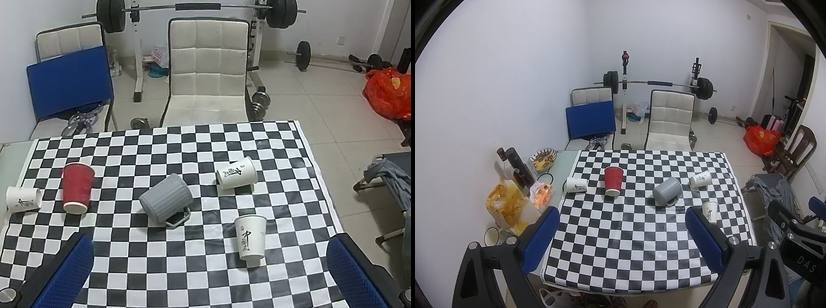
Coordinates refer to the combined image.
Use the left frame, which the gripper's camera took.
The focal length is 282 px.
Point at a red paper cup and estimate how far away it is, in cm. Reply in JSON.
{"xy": [76, 181], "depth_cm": 64.2}
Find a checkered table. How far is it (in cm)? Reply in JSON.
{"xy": [189, 292], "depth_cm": 54.6}
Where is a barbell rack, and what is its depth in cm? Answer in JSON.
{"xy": [198, 6], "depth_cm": 188.8}
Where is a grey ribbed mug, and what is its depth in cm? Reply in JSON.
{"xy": [165, 199], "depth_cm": 61.8}
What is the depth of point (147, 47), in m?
2.373
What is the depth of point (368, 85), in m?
2.328
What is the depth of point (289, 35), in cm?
255.1
